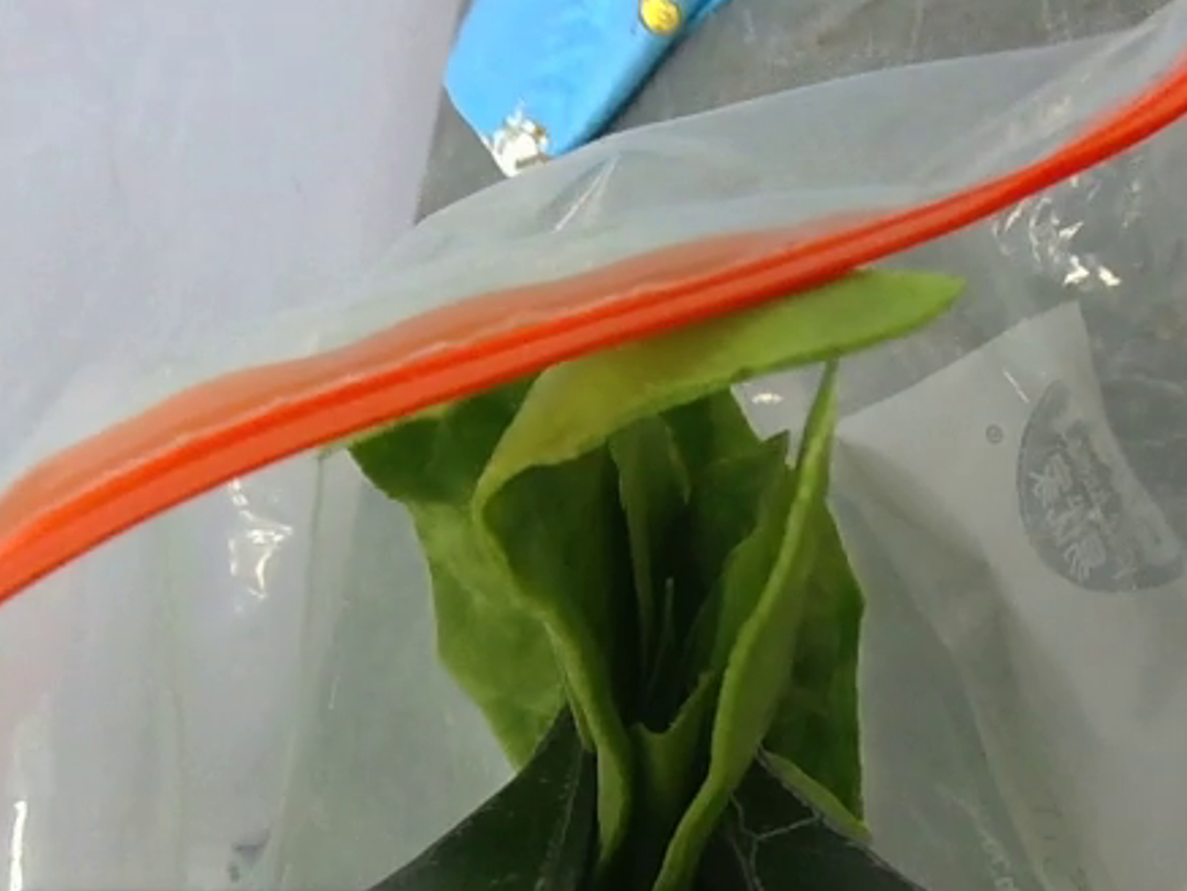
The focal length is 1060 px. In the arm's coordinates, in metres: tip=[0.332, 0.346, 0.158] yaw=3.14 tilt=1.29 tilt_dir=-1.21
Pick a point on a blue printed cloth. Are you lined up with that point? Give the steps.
Blue printed cloth: at (585, 6)
Spot straight below the gripper: (1151, 744)
Offset right in the picture ~ -0.213 m
Offset up in the picture ~ 0.335 m
Picture right, in the arm's axes = (cos(yaw), sin(yaw)) = (cos(3.14), sin(3.14)) = (-1.000, 0.002)
Picture up, in the arm's axes = (-sin(yaw), cos(yaw)) = (-0.002, -1.000)
Move = offset right * picture right + offset up * picture up = -0.213 * (-1.000, 0.002) + 0.335 * (-0.002, -1.000) = (0.212, -0.335) m
New position = tip + move = (0.332, 0.346) + (0.212, -0.335) = (0.544, 0.011) m
Length of the move = sqrt(0.212**2 + (-0.335)**2) = 0.396 m
Lined up (within 0.02 m)? 0.396 >= 0.02, so no
